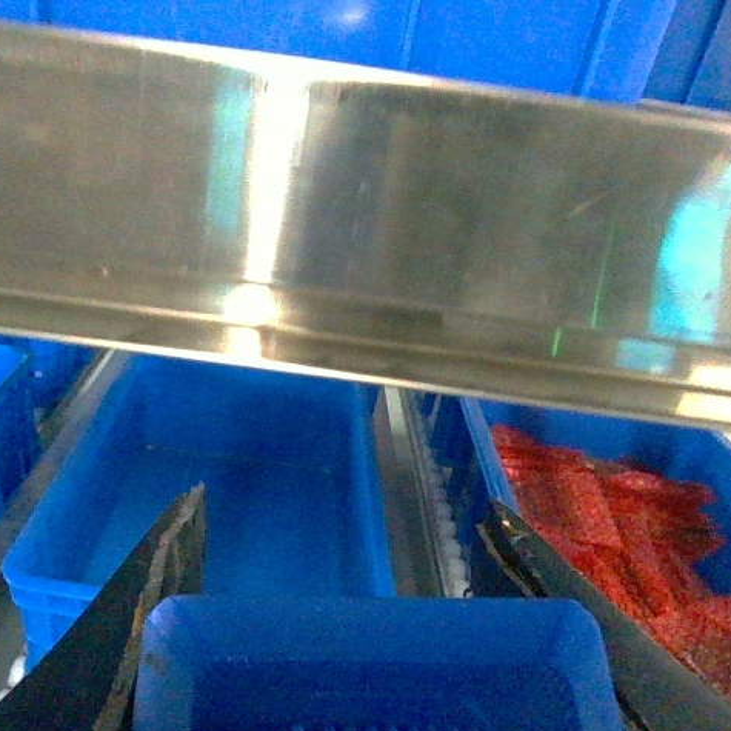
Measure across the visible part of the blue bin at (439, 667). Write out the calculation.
Actual span ~ 4.8 cm
Edge pixels: (140, 667), (607, 667)
Span in pixels = 607 - 140 = 467 px
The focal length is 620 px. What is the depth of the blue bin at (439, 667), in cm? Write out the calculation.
Distance = focal length * actual span / span in pixels = 620 * 4.8 / 467 = 6.4 cm
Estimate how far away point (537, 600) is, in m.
0.069
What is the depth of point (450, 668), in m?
0.062
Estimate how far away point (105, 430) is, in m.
0.701
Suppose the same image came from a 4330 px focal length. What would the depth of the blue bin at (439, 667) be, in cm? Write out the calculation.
Distance = focal length * actual span / span in pixels = 4330 * 4.8 / 467 = 44.5 cm
